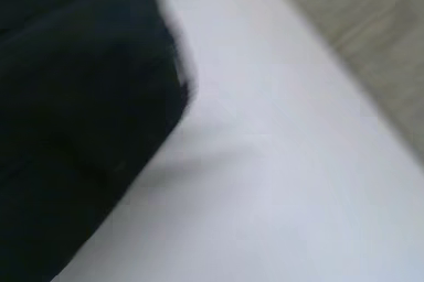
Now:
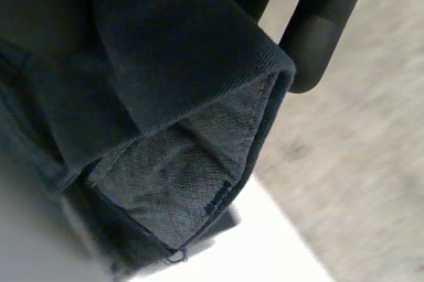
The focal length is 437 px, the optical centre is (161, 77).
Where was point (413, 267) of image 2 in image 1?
out of view
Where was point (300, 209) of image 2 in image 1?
out of view
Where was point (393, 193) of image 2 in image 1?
out of view
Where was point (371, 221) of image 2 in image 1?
out of view
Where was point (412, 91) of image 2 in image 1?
out of view
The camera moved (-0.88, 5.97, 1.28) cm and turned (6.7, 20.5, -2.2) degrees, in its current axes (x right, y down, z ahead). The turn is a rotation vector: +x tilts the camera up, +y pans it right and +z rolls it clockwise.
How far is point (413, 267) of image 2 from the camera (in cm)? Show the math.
Match in image 1: out of view, so can't triangulate
Estimated depth ~ 53.3 cm
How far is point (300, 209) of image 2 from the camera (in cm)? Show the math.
Match in image 1: out of view, so can't triangulate
Estimated depth ~ 59.3 cm
